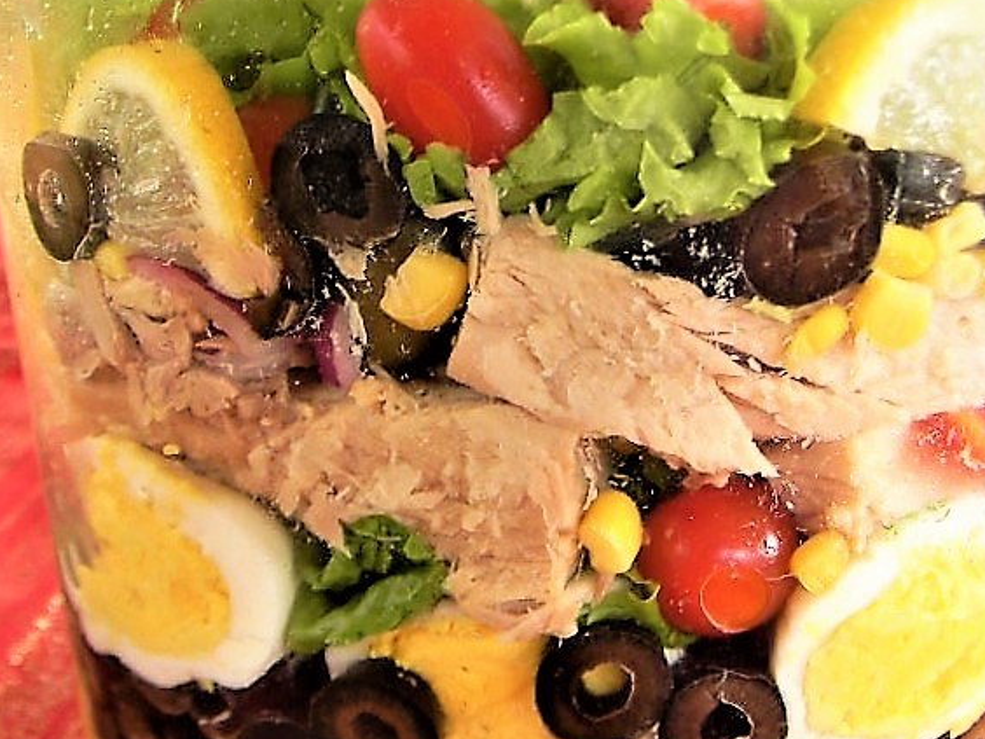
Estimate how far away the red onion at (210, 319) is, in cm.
20.0
